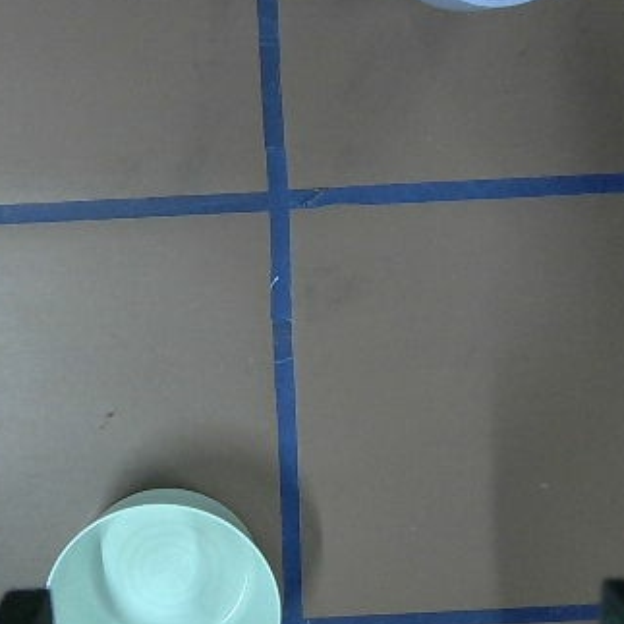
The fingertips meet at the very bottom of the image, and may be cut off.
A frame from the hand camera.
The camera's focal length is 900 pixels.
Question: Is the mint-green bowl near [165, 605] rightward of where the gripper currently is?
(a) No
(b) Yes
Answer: (a) No

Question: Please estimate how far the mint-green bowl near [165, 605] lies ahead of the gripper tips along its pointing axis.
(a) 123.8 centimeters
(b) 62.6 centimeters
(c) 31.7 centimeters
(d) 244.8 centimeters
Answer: (c) 31.7 centimeters

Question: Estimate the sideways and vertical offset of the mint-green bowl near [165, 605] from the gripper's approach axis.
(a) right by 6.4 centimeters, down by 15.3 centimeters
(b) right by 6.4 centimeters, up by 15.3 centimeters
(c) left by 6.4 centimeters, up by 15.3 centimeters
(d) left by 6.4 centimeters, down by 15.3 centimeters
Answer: (d) left by 6.4 centimeters, down by 15.3 centimeters

